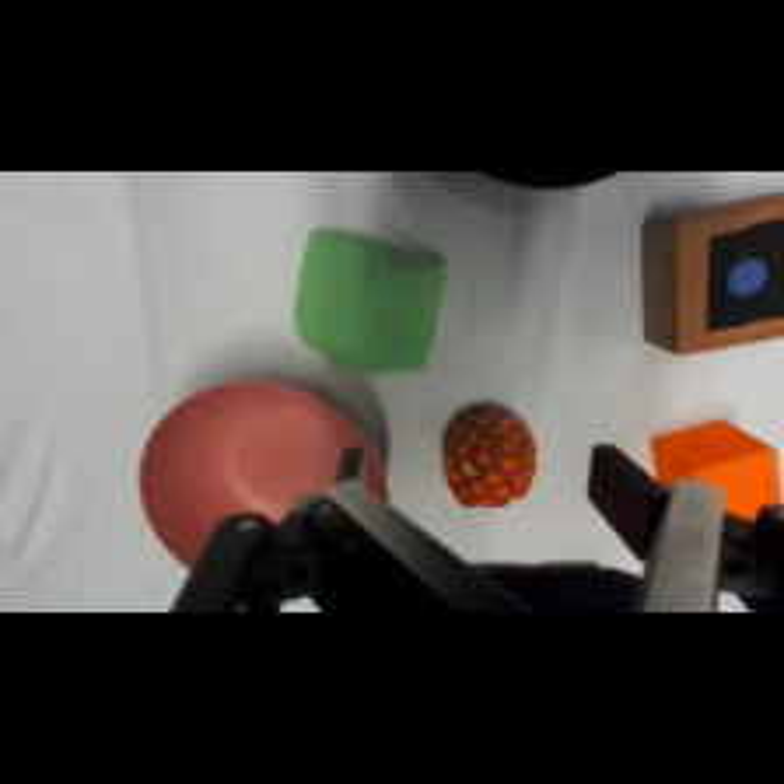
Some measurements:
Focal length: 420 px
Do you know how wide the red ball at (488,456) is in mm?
63
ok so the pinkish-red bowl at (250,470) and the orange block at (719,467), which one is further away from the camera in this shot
pinkish-red bowl
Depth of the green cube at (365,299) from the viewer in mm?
269
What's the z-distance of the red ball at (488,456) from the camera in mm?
299
